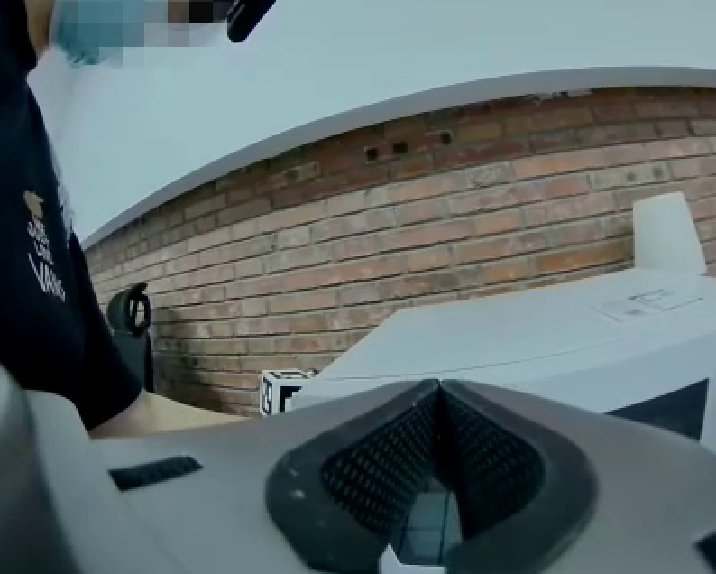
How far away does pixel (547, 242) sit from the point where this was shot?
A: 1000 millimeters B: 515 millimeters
B
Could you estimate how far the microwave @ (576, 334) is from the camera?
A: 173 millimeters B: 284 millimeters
A
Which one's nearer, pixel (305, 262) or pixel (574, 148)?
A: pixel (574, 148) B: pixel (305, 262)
A
